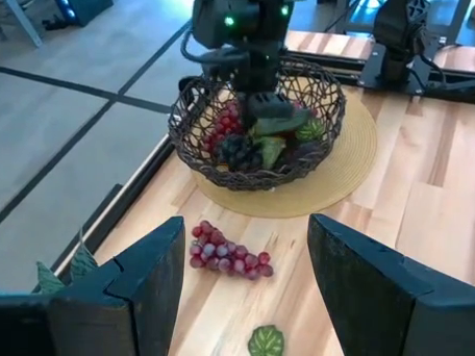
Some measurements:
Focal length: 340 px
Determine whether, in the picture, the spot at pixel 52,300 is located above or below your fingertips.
below
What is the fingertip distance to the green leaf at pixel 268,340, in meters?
0.394
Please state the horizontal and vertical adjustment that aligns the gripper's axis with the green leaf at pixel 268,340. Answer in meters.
right 0.059, then down 0.304
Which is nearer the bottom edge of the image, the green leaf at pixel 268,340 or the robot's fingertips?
the green leaf at pixel 268,340
